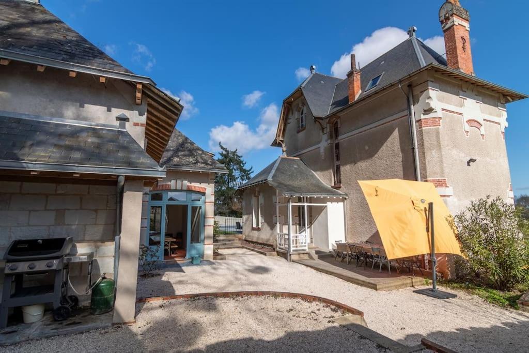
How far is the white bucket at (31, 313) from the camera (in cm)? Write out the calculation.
Edge pixels: (21, 309), (44, 309)
Real size ≈ 34.4 cm
Size in pixels = 44 - 21 = 23 px
Focal length ≈ 270 px
Distance from the camera = focal length · real size / size in pixels = 270 · 34.4 / 23 = 403.8 cm
